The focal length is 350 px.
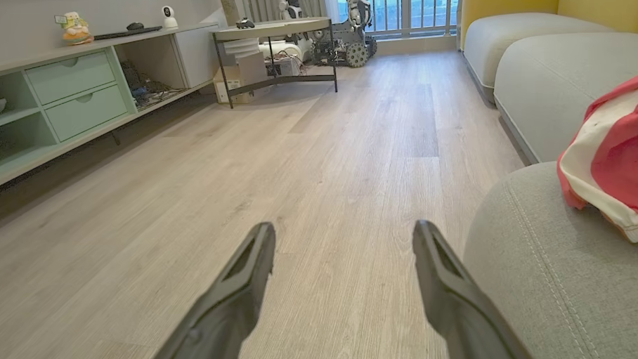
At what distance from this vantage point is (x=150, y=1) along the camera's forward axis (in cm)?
246.4

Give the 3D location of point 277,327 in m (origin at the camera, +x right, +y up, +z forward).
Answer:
(-0.085, -0.306, 0.736)

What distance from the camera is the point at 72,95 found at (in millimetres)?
1516

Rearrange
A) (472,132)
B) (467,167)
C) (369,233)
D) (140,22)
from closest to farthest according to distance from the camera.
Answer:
(369,233), (467,167), (472,132), (140,22)

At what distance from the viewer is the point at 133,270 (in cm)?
97.4

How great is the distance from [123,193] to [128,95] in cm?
60.6

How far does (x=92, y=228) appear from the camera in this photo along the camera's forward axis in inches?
47.65

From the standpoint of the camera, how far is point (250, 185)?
4.360ft

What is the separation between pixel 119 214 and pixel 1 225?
48.1 cm

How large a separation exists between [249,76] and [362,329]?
2072 millimetres

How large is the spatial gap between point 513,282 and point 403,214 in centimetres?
69.0

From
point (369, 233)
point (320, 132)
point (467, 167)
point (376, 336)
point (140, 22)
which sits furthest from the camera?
point (140, 22)

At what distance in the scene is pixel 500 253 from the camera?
39.1 cm

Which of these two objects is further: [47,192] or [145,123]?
[145,123]

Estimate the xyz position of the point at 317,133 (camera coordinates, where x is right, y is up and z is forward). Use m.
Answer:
(-0.002, 0.222, 1.742)

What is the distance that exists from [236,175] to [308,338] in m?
0.857

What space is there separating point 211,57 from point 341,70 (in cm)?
113.8

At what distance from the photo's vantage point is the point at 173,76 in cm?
220.5

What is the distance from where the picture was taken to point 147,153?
1.808 meters

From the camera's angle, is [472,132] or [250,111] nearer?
[472,132]

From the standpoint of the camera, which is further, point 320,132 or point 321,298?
point 320,132

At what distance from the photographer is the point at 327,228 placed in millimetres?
1015

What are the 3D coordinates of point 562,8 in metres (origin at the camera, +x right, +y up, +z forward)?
(1.602, 1.124, 2.186)
